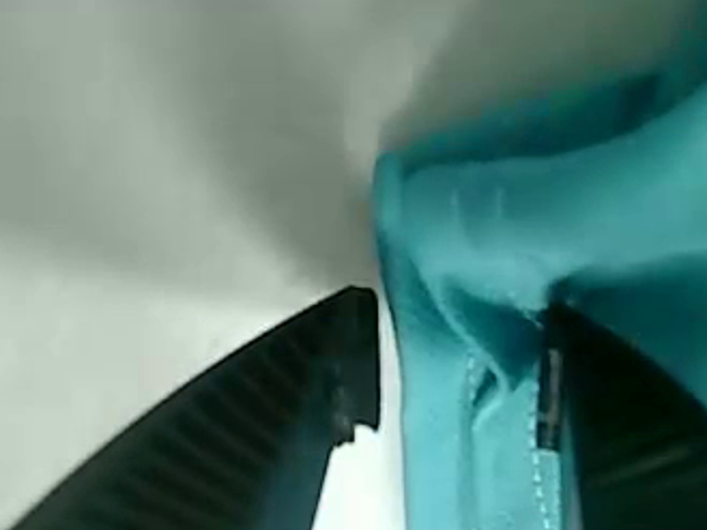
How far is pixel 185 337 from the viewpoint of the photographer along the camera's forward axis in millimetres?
123

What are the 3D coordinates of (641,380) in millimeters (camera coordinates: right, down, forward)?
(31, 13, 104)

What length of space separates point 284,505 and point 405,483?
3.3cm

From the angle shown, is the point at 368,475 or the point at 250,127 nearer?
the point at 250,127

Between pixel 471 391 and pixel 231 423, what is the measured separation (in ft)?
0.108

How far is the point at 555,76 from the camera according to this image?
0.096 m

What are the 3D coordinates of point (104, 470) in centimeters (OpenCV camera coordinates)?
(-2.4, 2.0, 9.7)

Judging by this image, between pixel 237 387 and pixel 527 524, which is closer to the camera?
pixel 237 387

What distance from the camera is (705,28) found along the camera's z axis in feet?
0.303

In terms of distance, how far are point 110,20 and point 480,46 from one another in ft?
0.125

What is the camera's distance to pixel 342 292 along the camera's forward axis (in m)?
0.116

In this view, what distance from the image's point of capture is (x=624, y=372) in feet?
0.348

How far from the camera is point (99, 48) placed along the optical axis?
0.336 ft

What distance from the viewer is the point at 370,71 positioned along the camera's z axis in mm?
99

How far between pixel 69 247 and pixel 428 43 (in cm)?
5.0

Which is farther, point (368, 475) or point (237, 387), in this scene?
point (368, 475)

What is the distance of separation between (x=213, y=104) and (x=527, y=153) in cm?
3.4

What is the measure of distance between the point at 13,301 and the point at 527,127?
6.6cm

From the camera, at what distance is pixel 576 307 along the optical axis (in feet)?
0.381

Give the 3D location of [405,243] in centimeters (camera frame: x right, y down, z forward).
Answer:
(0.6, -0.2, 10.9)

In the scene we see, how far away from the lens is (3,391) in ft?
0.433
